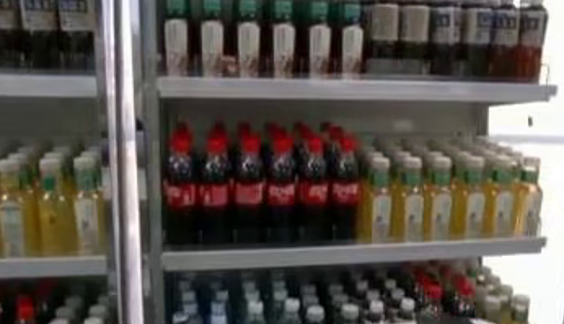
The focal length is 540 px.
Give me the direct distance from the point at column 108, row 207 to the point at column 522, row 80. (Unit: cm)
94.9

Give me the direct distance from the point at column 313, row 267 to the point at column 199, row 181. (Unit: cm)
44.1

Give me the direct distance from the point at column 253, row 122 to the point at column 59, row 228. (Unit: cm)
55.5

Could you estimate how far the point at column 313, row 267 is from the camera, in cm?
142.0

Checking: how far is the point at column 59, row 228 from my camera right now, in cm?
110.6

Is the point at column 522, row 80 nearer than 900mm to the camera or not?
no

